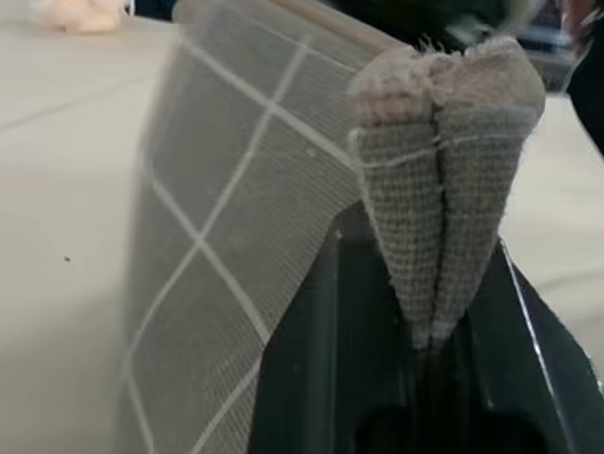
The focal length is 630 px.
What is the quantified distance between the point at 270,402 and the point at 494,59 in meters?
0.041

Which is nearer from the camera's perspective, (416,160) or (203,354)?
(416,160)

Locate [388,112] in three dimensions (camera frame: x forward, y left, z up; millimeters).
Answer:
(59, -8, 11)

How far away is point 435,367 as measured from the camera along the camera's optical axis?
64 mm

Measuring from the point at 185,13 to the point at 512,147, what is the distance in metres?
0.136

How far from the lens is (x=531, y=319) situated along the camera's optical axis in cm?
6.3

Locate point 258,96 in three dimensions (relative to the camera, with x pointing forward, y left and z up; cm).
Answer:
(14.0, 1.0, 2.9)

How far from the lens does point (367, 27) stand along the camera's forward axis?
125mm

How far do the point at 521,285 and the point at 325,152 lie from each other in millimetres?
59

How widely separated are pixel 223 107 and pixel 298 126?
0.031 metres

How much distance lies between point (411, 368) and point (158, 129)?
13.2 centimetres

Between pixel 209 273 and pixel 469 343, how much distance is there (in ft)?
0.287

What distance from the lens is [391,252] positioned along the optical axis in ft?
0.209

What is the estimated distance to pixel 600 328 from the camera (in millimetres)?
276

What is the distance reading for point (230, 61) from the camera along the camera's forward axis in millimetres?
153

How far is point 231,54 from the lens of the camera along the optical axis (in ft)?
0.501

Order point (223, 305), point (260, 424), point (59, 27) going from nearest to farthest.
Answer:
point (260, 424), point (223, 305), point (59, 27)

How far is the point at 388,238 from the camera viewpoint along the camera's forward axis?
64mm

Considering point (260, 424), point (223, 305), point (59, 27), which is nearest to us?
point (260, 424)

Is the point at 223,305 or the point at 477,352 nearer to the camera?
the point at 477,352

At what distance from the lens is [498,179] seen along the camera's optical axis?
62 millimetres

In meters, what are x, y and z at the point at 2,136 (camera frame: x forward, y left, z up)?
(0.373, 0.172, 0.053)

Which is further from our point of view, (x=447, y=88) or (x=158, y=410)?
(x=158, y=410)
